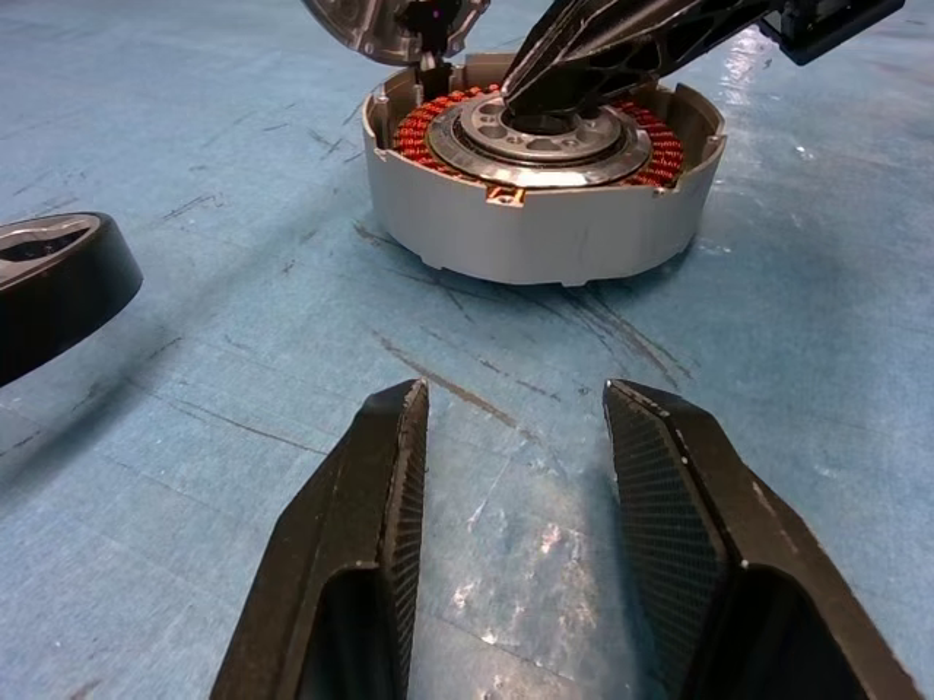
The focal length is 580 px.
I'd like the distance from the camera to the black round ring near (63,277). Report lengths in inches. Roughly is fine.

Approximately 4 inches

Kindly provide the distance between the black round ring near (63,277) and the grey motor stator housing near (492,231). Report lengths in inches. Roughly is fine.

Approximately 3 inches

